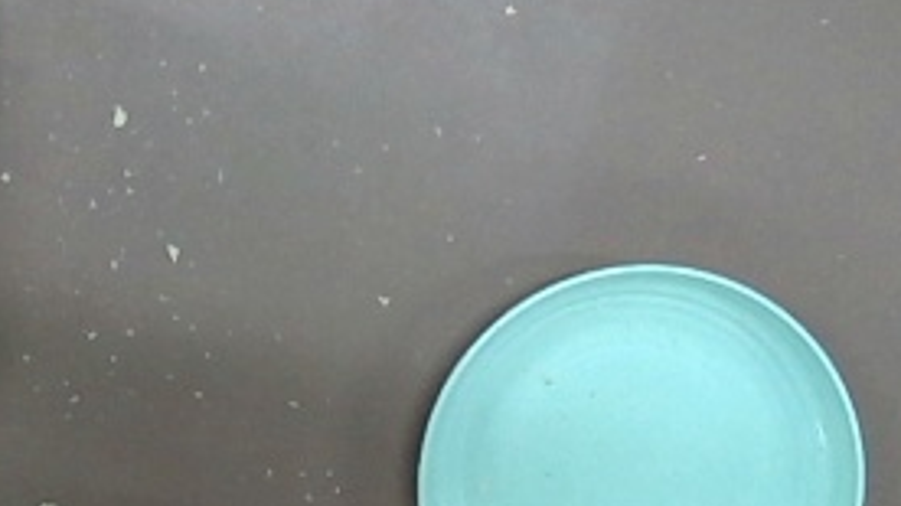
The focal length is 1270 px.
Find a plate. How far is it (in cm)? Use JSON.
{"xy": [644, 445], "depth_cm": 57.6}
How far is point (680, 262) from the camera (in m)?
0.575
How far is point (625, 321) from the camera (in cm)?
57.0
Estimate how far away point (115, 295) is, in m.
0.578
